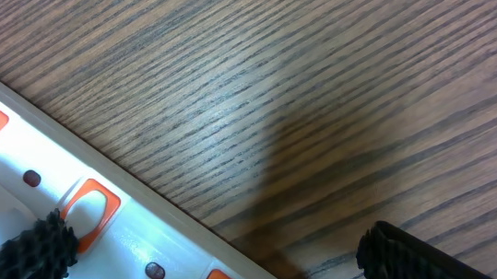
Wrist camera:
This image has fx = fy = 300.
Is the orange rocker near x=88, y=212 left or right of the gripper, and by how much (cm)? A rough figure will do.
5 cm left

